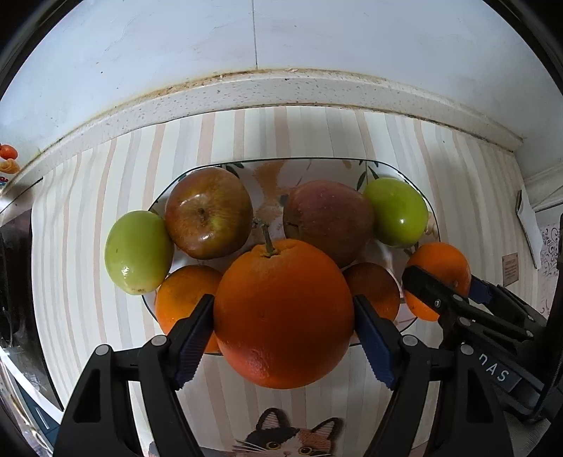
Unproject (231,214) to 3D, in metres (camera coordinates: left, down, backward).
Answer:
(0.033, -0.015, -0.135)

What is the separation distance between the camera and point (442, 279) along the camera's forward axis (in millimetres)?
121

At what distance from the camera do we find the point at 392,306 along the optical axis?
0.439ft

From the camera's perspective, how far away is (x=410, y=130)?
21.8cm

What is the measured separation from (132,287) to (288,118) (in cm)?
21.9

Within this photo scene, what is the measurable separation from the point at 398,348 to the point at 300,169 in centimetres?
15.5

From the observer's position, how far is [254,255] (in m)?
0.101

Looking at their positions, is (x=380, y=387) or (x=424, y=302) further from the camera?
(x=380, y=387)

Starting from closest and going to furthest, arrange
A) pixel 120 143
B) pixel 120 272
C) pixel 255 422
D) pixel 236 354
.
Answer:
pixel 236 354 → pixel 120 272 → pixel 255 422 → pixel 120 143

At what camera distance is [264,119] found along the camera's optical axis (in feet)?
0.692

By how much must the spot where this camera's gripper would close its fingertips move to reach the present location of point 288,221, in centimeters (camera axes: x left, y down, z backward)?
(-0.4, -4.6, -1.6)

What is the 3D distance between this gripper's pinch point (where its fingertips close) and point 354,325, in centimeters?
4.9

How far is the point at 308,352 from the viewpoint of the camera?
3.25 inches

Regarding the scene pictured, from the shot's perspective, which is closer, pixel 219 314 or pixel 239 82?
pixel 219 314

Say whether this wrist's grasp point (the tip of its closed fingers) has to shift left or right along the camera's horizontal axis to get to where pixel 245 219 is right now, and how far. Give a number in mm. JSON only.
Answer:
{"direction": "left", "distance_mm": 25}

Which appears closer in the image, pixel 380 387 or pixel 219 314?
pixel 219 314

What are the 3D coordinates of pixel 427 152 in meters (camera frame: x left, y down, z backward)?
(-0.184, -0.110, -0.215)

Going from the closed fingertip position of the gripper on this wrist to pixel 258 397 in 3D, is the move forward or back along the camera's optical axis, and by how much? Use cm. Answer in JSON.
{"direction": "forward", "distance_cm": 4.1}

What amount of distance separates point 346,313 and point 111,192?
0.896 ft

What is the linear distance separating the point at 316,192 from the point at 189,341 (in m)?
0.114

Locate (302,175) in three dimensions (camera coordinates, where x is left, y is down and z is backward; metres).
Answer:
(-0.016, -0.055, -0.182)

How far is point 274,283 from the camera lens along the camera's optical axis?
3.49 inches

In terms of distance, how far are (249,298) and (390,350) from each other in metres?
0.061

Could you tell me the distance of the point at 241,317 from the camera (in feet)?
0.284

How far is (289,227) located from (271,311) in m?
0.073

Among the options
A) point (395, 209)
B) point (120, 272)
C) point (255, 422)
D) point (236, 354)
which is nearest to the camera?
point (236, 354)

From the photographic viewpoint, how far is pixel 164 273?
0.431ft
